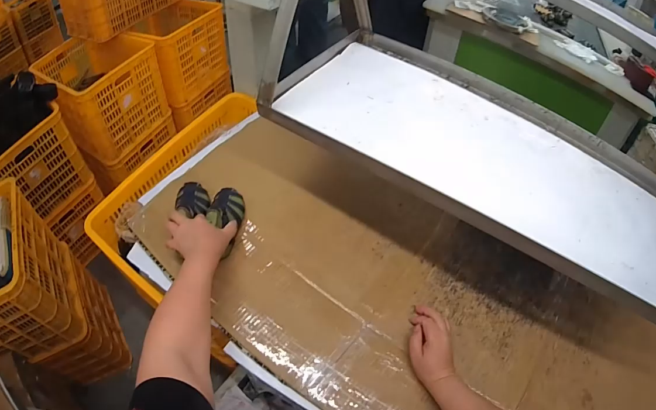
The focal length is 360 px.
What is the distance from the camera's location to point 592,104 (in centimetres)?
147.5

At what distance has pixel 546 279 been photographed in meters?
0.619

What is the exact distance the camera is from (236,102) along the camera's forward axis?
104.1cm

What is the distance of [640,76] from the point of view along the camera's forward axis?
4.486 feet

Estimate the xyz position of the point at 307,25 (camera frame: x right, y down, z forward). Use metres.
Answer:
(-0.129, -1.100, 2.017)

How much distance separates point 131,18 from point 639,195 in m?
2.028

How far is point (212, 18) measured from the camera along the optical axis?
1589 mm

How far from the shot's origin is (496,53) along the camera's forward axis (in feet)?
5.260

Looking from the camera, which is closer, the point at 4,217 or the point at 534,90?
the point at 4,217

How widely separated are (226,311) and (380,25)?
175.8 centimetres

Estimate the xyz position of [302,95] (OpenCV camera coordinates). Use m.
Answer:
(-0.043, -0.180, 0.574)

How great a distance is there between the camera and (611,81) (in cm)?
138.5

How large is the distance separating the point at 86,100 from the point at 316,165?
41.53 inches

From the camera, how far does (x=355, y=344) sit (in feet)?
1.816

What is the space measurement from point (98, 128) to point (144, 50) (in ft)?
1.268

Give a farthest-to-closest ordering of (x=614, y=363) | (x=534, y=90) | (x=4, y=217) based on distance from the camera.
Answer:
(x=534, y=90) > (x=4, y=217) > (x=614, y=363)

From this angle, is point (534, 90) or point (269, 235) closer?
point (269, 235)

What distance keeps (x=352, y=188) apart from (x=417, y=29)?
140.3 centimetres

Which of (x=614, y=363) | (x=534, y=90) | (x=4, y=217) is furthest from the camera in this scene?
(x=534, y=90)

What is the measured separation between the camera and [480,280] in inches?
24.65

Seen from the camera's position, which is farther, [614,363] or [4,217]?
[4,217]

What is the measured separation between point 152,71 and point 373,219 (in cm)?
127.3

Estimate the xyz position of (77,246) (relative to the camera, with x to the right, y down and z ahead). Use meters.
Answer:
(-1.182, 0.228, 1.401)
